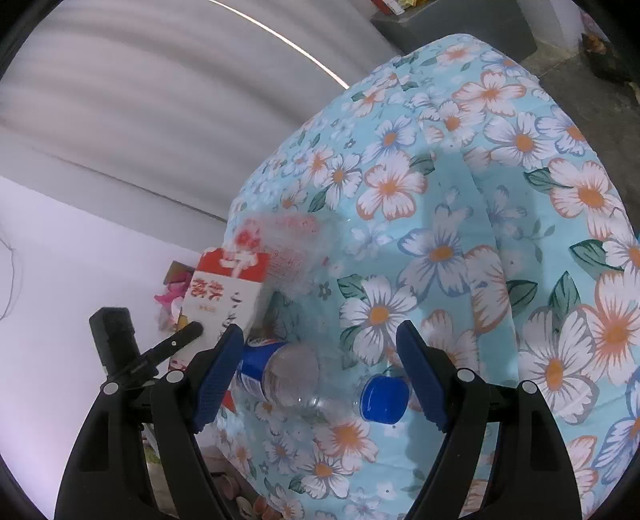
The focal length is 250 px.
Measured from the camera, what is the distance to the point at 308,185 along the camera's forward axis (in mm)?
324

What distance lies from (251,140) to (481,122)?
1160 mm

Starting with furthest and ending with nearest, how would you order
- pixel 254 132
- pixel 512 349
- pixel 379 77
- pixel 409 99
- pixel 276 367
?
1. pixel 254 132
2. pixel 379 77
3. pixel 409 99
4. pixel 276 367
5. pixel 512 349

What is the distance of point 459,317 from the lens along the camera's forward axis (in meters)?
0.14

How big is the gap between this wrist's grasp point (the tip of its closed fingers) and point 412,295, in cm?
8.6

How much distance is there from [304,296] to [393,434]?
0.556 feet

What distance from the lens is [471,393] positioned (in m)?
0.06

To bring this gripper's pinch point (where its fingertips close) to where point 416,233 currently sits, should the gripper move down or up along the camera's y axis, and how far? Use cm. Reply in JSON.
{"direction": "up", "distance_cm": 6.1}

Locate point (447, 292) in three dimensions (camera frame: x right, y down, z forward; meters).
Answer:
(0.091, 0.020, 0.155)

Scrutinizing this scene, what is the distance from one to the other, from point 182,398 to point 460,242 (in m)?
0.19

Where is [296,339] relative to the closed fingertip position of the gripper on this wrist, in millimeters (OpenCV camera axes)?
(-25, 46, 130)

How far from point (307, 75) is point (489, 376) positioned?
1.08 meters

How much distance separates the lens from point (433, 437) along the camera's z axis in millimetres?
126

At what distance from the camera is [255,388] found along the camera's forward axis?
0.658ft

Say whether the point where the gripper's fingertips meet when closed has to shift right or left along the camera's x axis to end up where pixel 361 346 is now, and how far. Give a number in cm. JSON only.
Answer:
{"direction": "right", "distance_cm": 3.6}

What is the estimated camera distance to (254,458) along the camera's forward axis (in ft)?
0.81

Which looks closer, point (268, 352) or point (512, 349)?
point (512, 349)

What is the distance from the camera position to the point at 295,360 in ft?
0.66

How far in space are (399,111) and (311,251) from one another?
196 mm

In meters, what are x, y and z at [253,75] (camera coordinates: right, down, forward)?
(-0.270, -0.788, 0.778)

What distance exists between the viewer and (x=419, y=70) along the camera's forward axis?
0.758 feet

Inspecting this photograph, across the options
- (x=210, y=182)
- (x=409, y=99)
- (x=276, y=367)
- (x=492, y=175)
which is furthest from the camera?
(x=210, y=182)

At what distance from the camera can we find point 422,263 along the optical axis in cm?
17.7

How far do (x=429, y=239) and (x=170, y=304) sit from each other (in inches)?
58.99

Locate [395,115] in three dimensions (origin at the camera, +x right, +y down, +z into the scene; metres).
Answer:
(0.089, -0.170, 0.233)

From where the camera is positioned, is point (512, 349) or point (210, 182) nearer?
point (512, 349)

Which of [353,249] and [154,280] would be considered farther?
[154,280]
